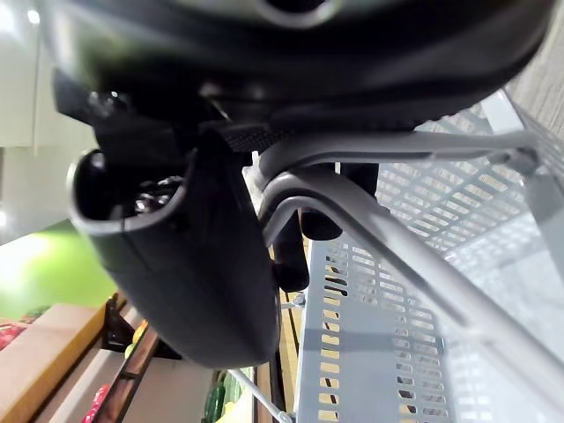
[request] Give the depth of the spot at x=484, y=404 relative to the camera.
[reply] ~24.6 centimeters
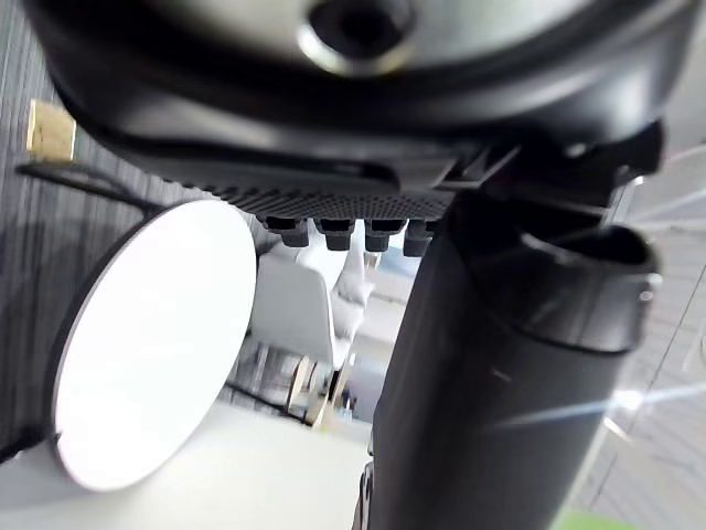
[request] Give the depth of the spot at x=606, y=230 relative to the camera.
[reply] ~5.2 centimeters
